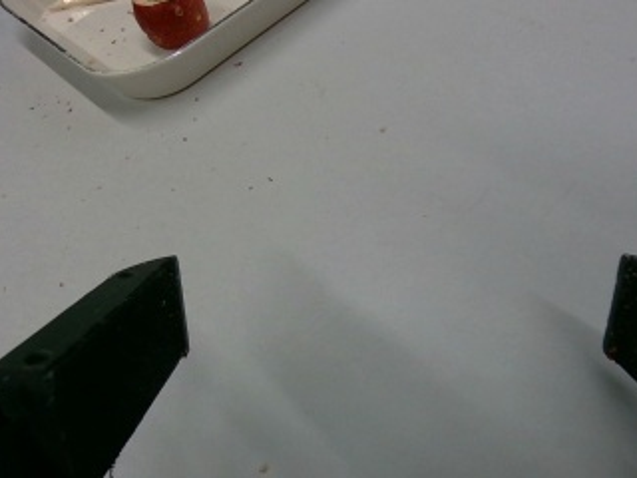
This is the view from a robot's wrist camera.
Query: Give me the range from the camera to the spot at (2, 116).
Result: About 20.9 cm from the camera.
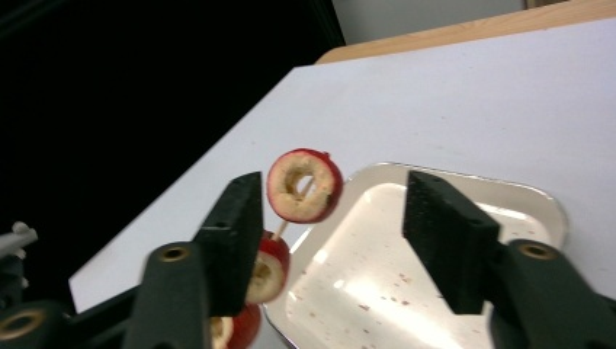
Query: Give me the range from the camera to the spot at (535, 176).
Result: About 20.4 cm from the camera.
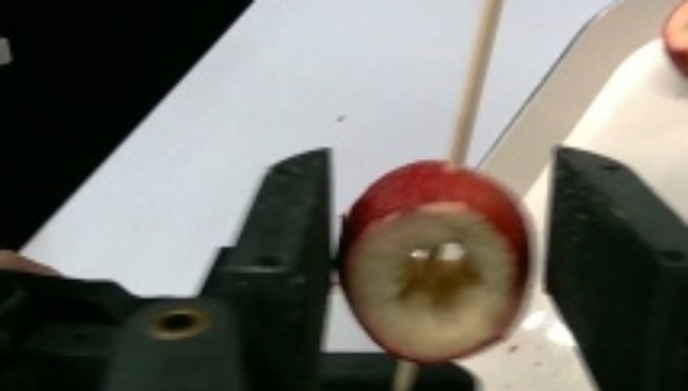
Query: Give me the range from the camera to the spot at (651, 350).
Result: About 6.9 cm from the camera.
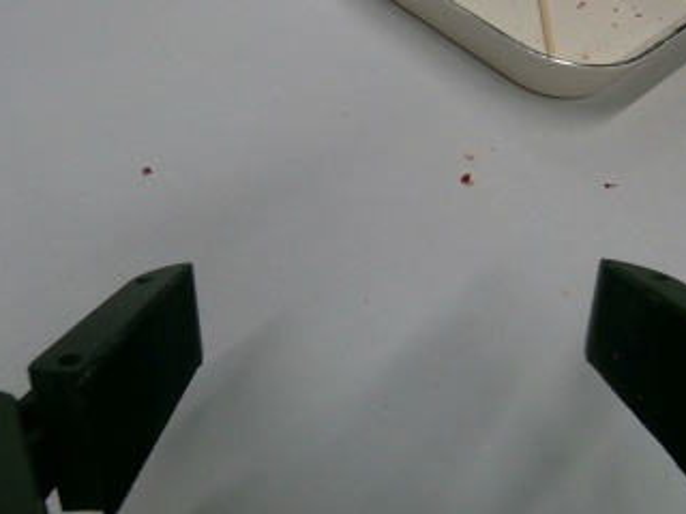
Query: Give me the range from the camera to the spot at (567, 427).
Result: About 11.0 cm from the camera.
